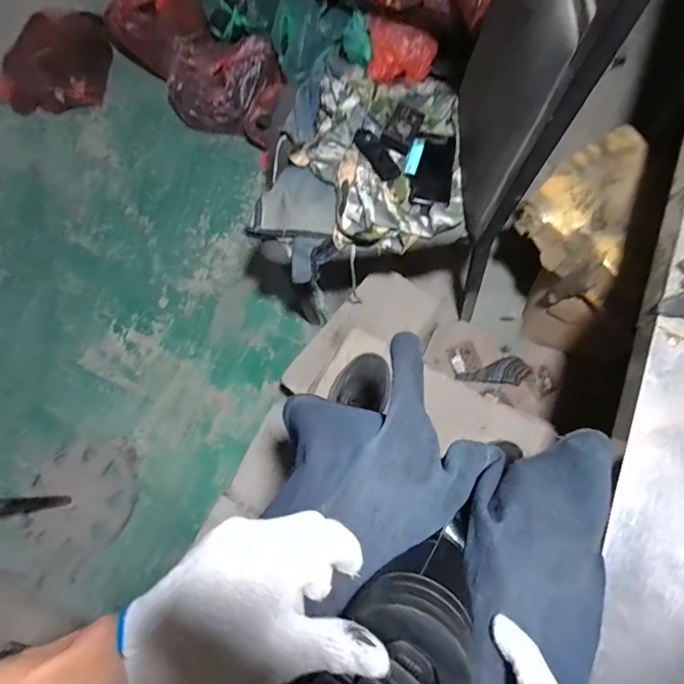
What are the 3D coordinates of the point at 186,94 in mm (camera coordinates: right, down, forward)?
(-470, -757, 1353)

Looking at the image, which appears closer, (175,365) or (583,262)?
(583,262)

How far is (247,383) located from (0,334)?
2.502 feet

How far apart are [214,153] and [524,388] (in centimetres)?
123.2

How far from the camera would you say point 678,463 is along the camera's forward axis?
1.452 ft

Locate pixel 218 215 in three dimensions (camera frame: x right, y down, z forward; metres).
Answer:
(-0.391, -0.406, 1.421)

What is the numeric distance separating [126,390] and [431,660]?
1.217 metres

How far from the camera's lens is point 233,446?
1.243 metres

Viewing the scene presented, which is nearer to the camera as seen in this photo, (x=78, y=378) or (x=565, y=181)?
(x=565, y=181)

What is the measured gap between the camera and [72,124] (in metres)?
1.550

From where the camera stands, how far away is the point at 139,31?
1410mm

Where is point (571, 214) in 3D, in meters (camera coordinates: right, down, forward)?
(0.459, -0.254, 0.823)

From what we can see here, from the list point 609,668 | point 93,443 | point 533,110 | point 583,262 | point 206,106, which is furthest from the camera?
point 206,106

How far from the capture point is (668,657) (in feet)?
1.312

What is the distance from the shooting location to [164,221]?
1.432 metres

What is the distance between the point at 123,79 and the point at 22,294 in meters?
0.829

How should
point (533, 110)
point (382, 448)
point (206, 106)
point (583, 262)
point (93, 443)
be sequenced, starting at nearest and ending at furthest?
1. point (382, 448)
2. point (533, 110)
3. point (583, 262)
4. point (93, 443)
5. point (206, 106)

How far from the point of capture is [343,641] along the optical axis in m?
0.248

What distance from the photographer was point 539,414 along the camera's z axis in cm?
107.5

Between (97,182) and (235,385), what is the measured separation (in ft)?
2.784

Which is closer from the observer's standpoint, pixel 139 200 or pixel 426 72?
pixel 426 72

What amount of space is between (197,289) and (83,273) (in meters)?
0.366

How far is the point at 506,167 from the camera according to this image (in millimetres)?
667
